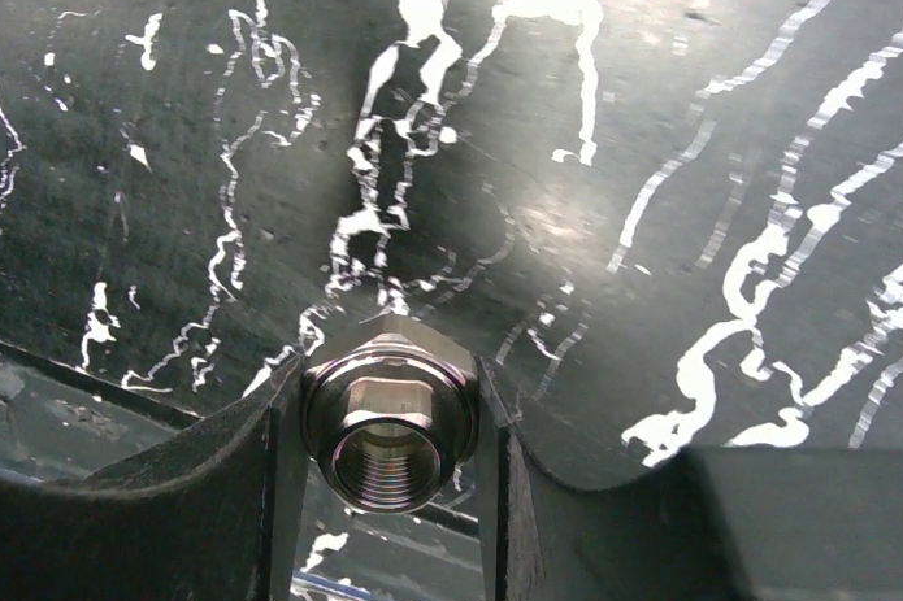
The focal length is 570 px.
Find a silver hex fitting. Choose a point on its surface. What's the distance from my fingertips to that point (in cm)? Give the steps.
Where the fingertips would meet: at (392, 370), depth ≈ 14.9 cm
Silver hex fitting: at (387, 378), depth ≈ 11.9 cm
Forward = object depth − fingertip depth = 11.9 − 14.9 = -3.0 cm
Right of the fingertips ≈ 0.1 cm
Down from the fingertips ≈ -0.2 cm
Total distance = √(forward² + right² + down²) = √((-3.0)² + 0.1² + (-0.2)²) = 3.0 cm
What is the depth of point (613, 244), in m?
0.186
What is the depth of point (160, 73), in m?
0.166
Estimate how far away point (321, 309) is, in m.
0.203
